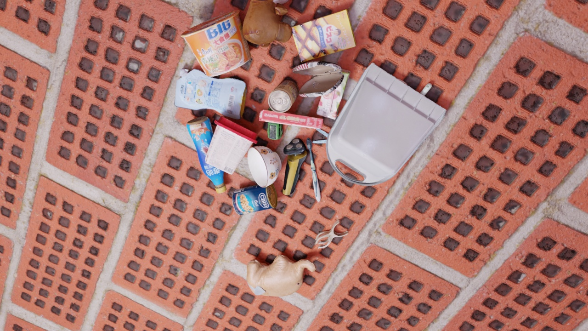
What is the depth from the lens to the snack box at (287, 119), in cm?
106.1
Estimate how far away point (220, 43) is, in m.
0.953
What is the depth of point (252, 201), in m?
1.154
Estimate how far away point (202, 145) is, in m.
1.139
